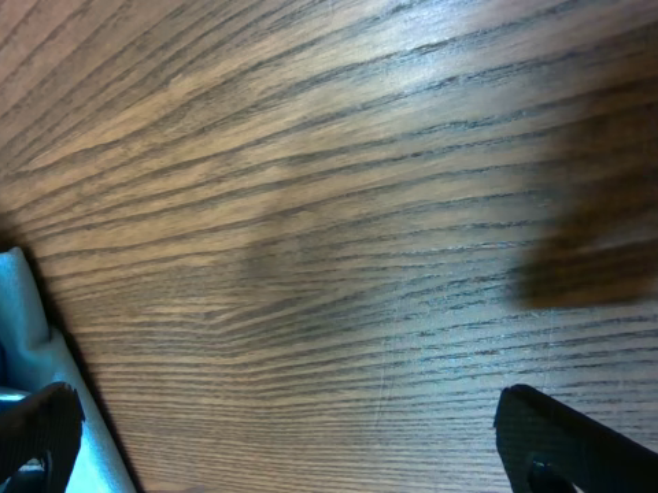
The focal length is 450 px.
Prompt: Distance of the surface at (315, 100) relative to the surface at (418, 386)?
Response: 8.8 centimeters

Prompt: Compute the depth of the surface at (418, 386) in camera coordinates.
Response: 13.7 centimeters

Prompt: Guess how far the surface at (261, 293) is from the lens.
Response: 14.4 centimeters

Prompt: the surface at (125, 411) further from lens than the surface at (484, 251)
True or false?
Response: true

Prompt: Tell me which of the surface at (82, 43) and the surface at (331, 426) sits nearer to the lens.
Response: the surface at (82, 43)

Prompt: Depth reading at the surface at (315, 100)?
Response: 11.2 centimeters

